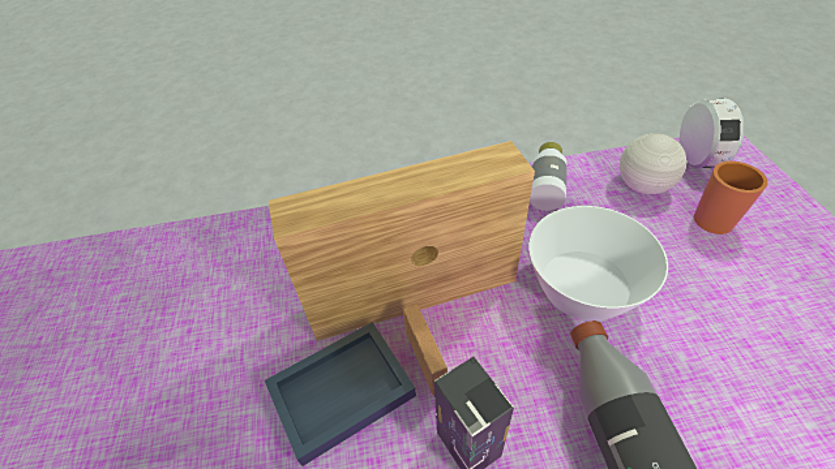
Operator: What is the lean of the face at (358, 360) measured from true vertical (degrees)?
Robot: 90
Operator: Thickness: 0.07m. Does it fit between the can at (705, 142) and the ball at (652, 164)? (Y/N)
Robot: N
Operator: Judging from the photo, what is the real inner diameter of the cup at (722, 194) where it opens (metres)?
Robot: 0.04
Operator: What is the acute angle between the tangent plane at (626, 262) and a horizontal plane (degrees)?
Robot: 67
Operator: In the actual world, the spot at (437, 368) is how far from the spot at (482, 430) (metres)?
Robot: 0.09
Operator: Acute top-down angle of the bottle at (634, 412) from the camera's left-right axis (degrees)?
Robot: 81
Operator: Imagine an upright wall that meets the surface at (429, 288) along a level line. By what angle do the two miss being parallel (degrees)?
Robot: 0
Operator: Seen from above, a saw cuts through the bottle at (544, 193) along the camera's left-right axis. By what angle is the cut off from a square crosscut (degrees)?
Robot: 17
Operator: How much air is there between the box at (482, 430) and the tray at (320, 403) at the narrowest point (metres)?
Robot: 0.04
